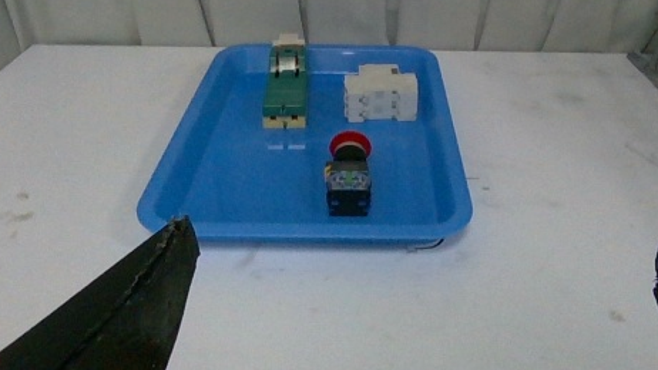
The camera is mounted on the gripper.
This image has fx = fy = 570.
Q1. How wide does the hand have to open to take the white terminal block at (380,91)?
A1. 0.076 m

